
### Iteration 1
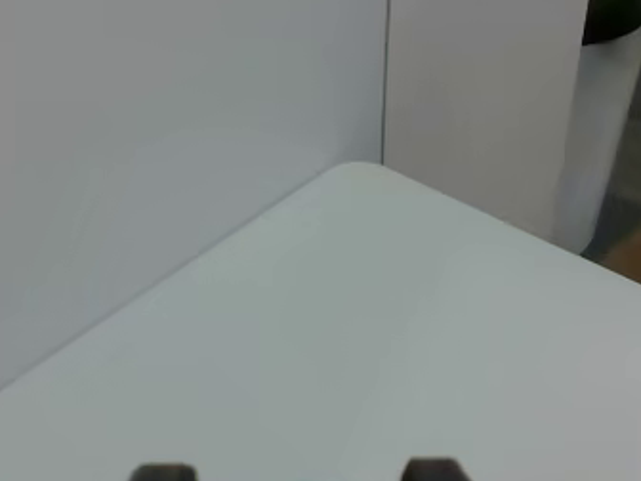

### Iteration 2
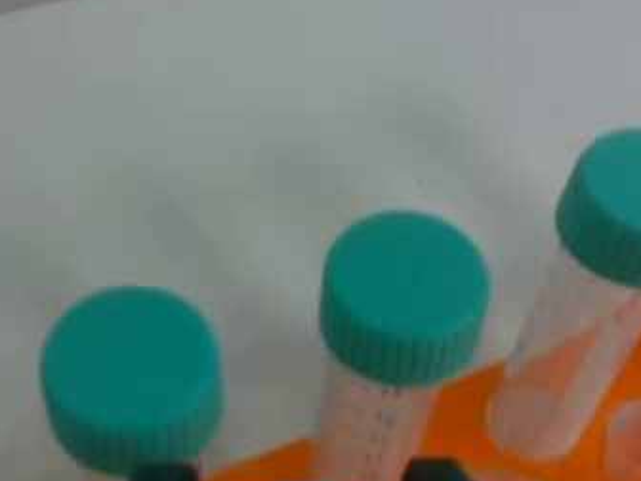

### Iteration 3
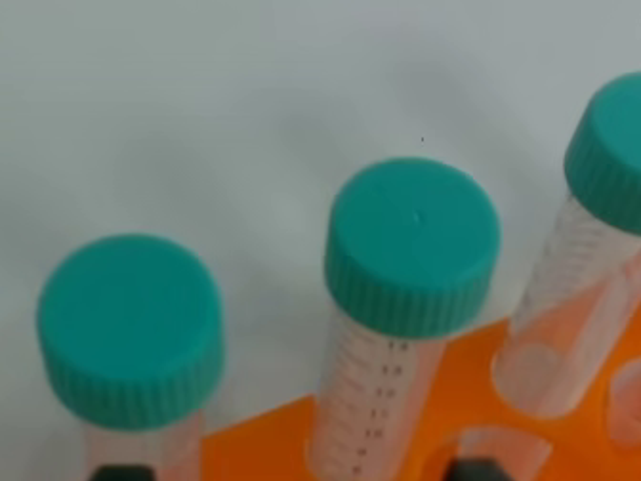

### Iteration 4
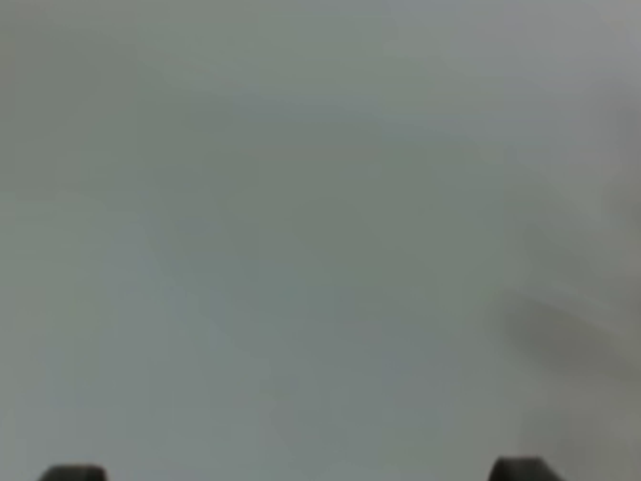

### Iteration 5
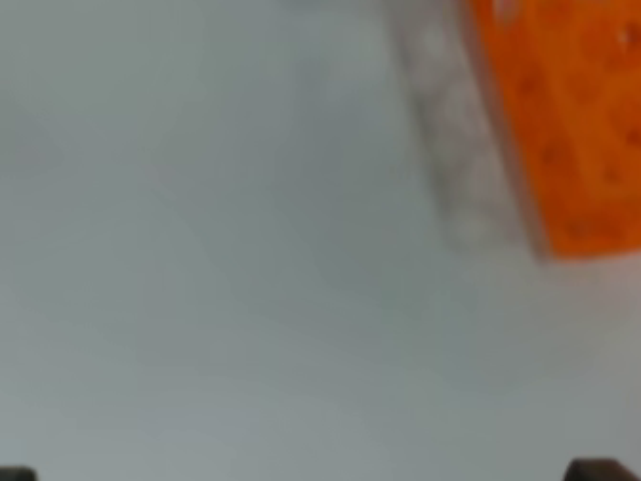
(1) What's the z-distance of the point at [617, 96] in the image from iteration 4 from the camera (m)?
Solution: 0.371
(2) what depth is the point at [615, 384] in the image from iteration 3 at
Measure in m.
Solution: 0.202
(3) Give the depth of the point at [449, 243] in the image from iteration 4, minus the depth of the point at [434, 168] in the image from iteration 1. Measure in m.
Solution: -0.518
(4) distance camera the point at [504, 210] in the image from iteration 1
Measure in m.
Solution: 1.017
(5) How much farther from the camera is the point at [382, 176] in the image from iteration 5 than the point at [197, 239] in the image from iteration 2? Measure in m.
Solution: 0.203
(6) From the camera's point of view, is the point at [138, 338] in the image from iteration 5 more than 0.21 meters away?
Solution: Yes.
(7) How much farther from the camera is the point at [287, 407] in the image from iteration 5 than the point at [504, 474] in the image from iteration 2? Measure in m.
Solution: 0.237
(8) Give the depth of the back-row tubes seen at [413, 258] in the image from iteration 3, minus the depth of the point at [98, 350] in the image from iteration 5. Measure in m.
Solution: -0.301
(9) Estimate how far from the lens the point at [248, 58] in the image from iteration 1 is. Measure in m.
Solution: 0.614
